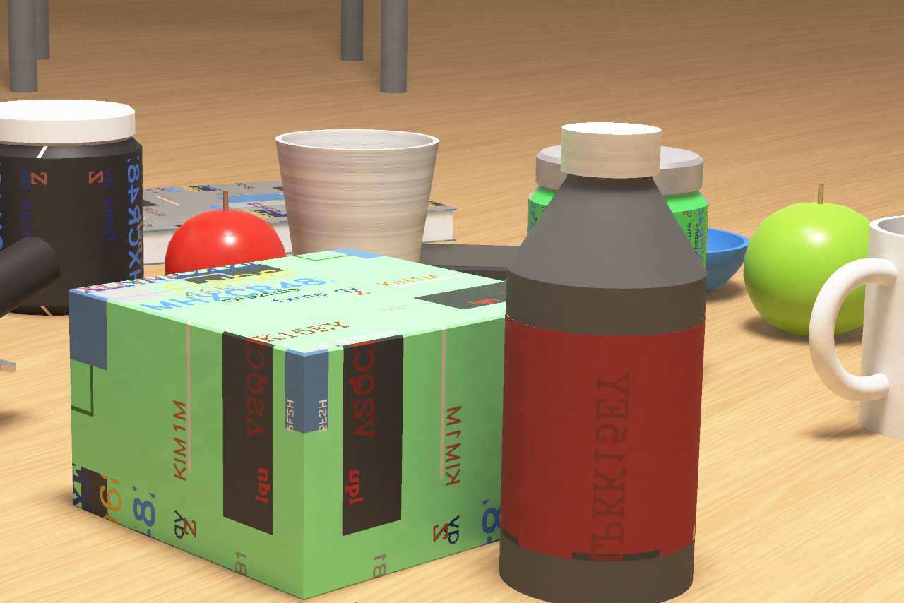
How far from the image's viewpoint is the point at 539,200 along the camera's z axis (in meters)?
0.841

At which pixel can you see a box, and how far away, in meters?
[294,414], 0.588 meters

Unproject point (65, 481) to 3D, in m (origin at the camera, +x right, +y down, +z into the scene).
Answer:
(-0.139, 0.065, 0.711)

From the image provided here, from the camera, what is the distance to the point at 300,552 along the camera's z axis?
0.595 meters

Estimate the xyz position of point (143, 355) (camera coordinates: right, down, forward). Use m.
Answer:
(-0.100, 0.018, 0.641)

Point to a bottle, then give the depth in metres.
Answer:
(602,383), 0.582 metres

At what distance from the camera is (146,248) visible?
111.4 cm

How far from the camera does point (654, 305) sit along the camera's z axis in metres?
0.580

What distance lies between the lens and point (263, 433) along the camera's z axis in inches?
23.63

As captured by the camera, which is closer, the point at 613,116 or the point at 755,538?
the point at 755,538

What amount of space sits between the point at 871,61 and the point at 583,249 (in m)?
2.068

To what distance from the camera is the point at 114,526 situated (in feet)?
2.177

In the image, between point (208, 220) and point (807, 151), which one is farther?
point (807, 151)

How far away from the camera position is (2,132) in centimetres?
96.6

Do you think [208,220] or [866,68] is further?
[866,68]

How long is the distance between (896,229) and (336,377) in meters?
0.320

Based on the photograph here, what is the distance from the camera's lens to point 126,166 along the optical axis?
3.227 ft

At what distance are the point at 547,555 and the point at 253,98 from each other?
1.437 m

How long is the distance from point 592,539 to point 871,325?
0.810 ft
